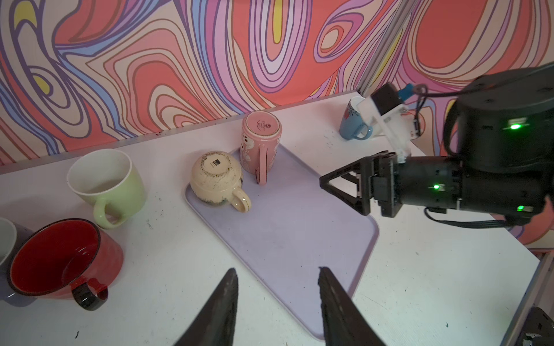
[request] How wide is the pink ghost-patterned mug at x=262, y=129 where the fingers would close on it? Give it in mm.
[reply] Around 76 mm
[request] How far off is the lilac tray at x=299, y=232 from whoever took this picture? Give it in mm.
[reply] Around 412 mm
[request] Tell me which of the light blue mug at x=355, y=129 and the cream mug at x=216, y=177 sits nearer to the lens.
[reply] The cream mug
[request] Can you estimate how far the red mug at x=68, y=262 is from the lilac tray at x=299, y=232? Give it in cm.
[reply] Around 38.8 cm
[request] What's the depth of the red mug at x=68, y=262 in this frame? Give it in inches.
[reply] Around 11.9 in
